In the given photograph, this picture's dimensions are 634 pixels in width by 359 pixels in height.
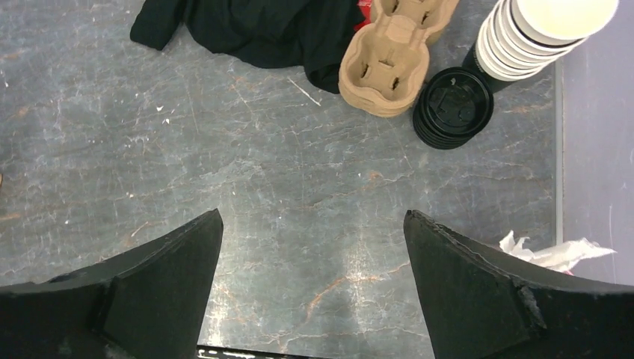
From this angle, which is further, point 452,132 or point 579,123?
point 579,123

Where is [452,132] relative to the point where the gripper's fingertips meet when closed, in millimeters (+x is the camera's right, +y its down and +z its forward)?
(175, -77, 257)

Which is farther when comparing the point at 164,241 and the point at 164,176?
the point at 164,176

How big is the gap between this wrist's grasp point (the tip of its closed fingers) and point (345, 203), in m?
0.33

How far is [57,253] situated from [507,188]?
0.69 meters

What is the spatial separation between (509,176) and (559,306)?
0.48 metres

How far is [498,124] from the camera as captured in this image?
0.48 meters

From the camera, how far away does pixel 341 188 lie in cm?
48.2

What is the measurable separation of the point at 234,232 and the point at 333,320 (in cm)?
19.3

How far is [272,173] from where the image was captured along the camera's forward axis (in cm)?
49.1

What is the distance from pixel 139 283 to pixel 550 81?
593 millimetres

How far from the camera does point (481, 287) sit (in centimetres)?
8.1

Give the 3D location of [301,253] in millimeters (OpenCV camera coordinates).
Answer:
(-20, 107, 475)

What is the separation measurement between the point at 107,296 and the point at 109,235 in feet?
1.67

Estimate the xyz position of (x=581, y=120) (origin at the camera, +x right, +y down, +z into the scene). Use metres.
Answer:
(0.398, -0.090, 0.479)

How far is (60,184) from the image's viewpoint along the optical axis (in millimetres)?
509

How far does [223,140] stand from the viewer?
1.643ft

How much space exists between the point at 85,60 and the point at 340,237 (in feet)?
1.66

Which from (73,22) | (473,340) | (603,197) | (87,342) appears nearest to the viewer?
(87,342)

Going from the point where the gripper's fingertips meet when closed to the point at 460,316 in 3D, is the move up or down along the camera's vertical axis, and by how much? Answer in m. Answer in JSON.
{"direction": "down", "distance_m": 0.023}

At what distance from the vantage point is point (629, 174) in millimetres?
397

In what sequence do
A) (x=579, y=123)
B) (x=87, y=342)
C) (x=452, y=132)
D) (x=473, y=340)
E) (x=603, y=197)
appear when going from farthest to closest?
(x=579, y=123)
(x=603, y=197)
(x=452, y=132)
(x=473, y=340)
(x=87, y=342)

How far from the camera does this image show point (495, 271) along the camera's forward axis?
0.254ft

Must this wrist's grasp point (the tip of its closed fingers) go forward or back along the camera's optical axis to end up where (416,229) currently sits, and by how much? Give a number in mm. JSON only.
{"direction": "back", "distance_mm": 18}

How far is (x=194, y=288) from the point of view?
115 mm

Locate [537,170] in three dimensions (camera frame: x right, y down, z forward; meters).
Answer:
(0.326, -0.014, 0.470)

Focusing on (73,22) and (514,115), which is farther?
(73,22)
